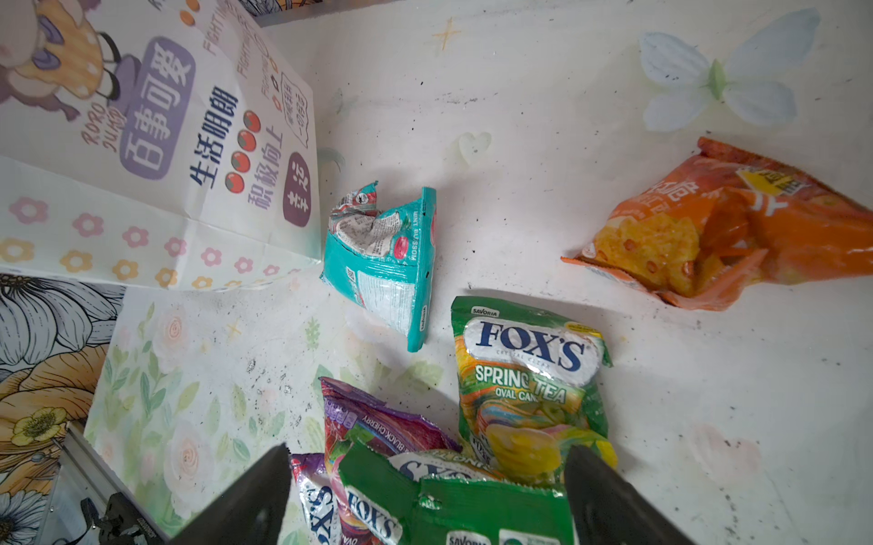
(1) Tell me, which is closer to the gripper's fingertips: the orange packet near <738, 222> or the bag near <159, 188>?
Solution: The orange packet.
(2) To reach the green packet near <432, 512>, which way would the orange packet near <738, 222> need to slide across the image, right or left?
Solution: Left.
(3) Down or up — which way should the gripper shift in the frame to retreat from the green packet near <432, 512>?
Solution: Up.
